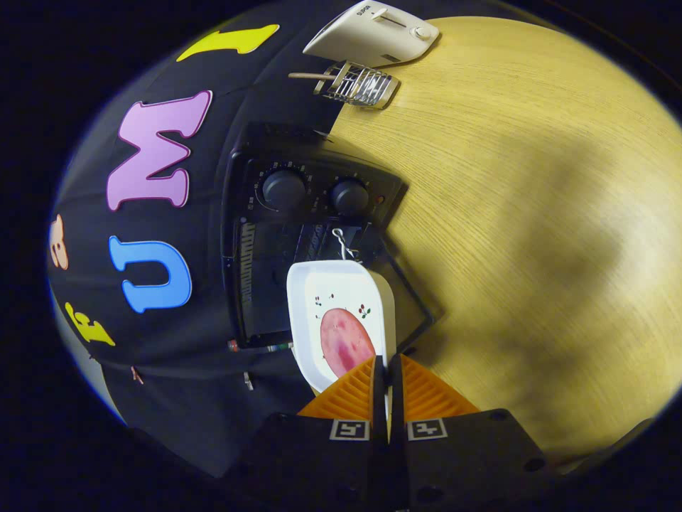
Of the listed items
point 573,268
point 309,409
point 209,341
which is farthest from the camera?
point 209,341

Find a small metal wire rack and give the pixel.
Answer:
(356, 84)

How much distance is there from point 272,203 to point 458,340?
23.2 centimetres

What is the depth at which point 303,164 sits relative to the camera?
0.178m

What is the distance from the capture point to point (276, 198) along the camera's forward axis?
6.98 inches

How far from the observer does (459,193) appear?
7.75 inches

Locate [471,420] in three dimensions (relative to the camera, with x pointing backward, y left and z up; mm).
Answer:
(-51, -41, -66)

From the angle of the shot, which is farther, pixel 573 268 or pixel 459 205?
pixel 459 205

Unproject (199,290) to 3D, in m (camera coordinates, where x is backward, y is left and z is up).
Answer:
(-0.673, 0.484, -0.121)

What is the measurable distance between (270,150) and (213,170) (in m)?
0.461

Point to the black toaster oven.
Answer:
(271, 234)

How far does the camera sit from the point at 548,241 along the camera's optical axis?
126 mm

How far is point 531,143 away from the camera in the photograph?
0.409ft

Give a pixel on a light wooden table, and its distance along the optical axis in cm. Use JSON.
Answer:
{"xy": [533, 212], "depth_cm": 13.6}

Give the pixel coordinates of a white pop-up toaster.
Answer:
[374, 32]

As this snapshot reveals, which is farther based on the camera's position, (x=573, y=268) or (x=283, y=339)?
(x=283, y=339)

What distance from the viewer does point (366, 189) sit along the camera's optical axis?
21.7 centimetres

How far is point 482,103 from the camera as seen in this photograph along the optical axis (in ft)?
0.509

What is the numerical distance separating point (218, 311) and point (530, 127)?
94.9 cm

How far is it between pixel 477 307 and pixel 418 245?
10.0 cm

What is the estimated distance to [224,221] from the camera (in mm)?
189

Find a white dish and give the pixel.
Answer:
[334, 299]
